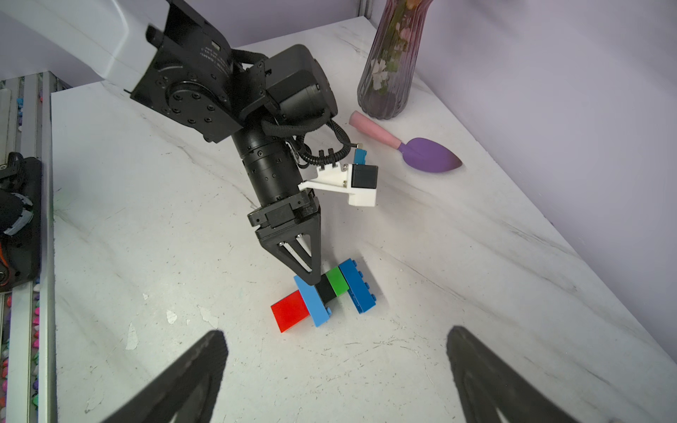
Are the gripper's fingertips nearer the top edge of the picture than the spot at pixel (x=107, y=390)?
Yes.
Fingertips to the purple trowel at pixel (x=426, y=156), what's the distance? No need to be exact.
~40 cm.
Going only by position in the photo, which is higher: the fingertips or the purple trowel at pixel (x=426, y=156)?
The purple trowel at pixel (x=426, y=156).
